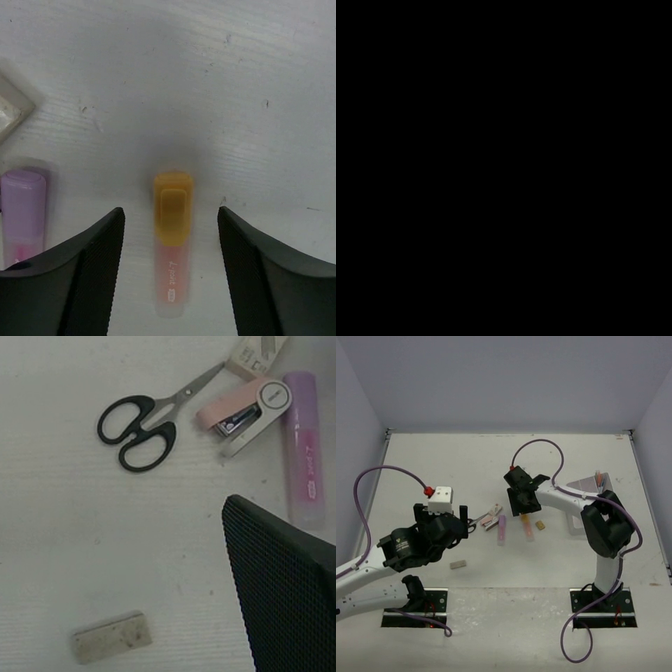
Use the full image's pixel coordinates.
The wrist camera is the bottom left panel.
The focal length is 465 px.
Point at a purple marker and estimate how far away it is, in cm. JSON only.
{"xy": [302, 445], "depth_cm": 34.1}
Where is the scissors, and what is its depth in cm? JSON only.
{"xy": [139, 422], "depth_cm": 35.9}
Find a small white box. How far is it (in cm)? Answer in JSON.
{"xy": [262, 345], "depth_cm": 35.7}
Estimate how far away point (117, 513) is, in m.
0.350
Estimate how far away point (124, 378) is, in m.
0.370
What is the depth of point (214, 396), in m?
0.365
